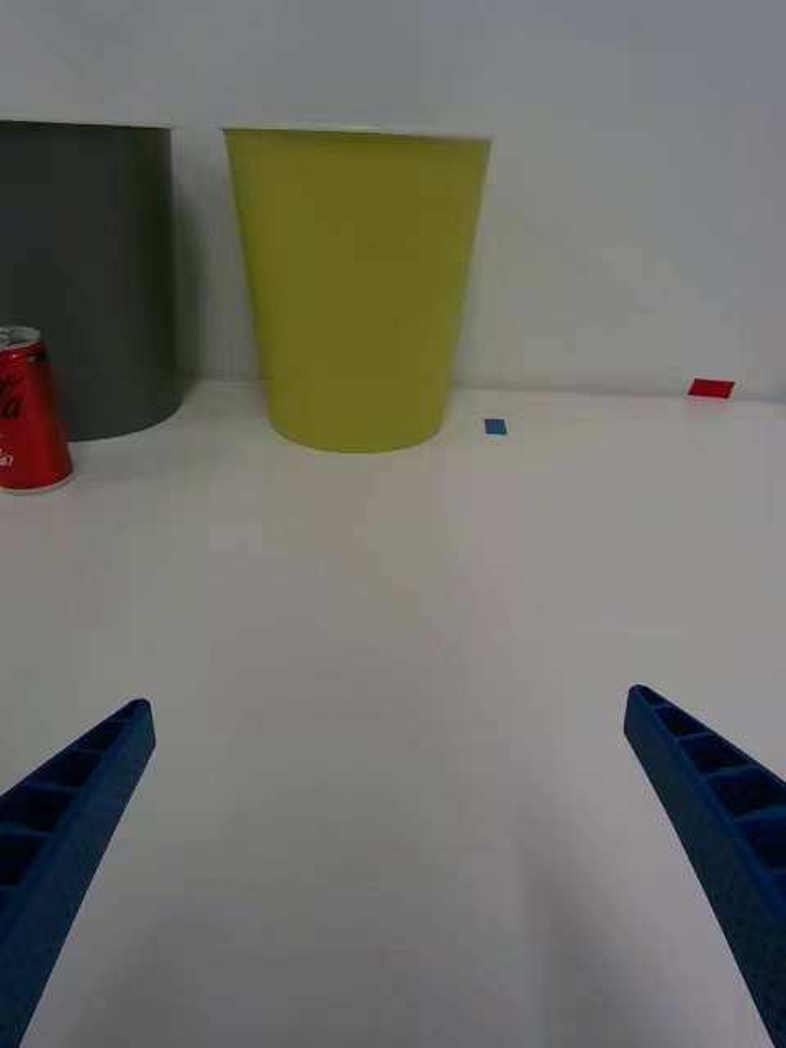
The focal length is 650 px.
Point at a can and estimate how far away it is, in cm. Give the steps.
Location: (28, 408)
Opposite edges: (36, 329), (36, 490)
Apparent size = 490 - 329 = 161 px
Real size ≈ 10.9 cm
Distance from the camera = focal length · real size / apparent size = 650 · 10.9 / 161 = 44.0 cm
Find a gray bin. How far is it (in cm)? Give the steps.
Location: (82, 269)
Opposite edges: (80, 124), (94, 439)
Apparent size = √((94 - 80)² + (439 - 124)²) = 315 px
Real size ≈ 22.8 cm
Distance from the camera = focal length · real size / apparent size = 650 · 22.8 / 315 = 47.0 cm
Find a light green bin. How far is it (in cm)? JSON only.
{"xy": [357, 279], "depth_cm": 44.4}
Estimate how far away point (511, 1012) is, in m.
0.19
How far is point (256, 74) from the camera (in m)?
0.53
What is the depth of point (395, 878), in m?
0.23
